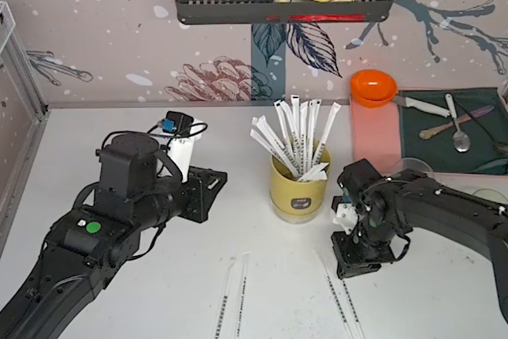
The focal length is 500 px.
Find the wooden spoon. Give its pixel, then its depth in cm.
(425, 135), 115.0 cm
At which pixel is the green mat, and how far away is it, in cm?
(481, 134), 115.4 cm
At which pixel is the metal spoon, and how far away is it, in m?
(461, 142), 1.146 m
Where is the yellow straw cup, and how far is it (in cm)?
(294, 201), 93.8 cm
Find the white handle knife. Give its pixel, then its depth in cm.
(409, 101), 121.2 cm
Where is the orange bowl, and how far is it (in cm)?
(369, 88), 119.4 cm
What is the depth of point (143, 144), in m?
0.60
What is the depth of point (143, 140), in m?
0.61
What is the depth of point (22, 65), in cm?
116.8
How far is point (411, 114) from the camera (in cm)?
120.7
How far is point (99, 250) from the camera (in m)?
0.53
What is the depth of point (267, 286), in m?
0.93
